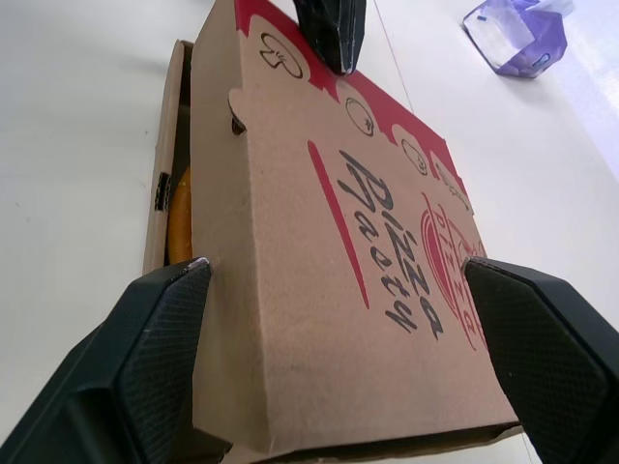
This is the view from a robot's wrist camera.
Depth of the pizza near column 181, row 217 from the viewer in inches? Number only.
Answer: 5.7
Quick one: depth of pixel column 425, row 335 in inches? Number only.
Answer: 5.3
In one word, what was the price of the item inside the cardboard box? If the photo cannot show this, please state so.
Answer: Unknown
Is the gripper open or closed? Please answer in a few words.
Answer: The gripper is open.
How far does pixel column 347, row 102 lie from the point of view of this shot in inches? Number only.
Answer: 6.9
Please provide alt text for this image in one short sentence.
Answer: A robotic gripper is positioned around a partly open cardboard pizza box on a white surface.
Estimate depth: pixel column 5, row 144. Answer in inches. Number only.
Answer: 6.4
